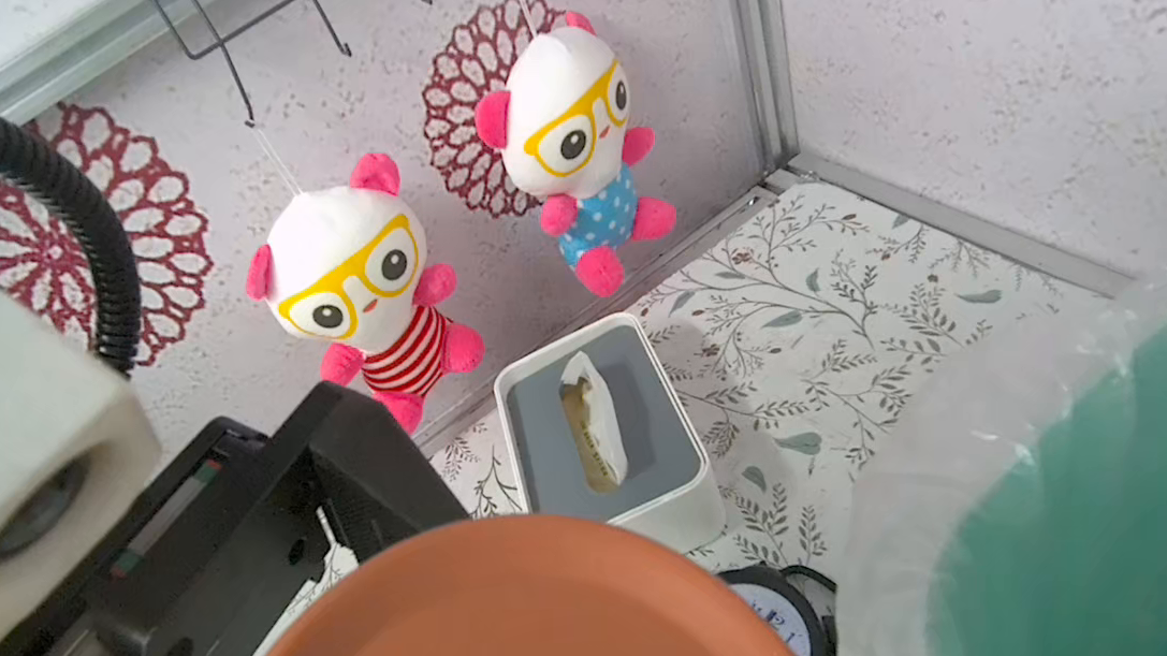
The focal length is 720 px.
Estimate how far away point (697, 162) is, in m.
0.726
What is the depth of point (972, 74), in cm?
52.4
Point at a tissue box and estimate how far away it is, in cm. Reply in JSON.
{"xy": [664, 501], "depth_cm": 44.9}
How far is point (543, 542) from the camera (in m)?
0.098
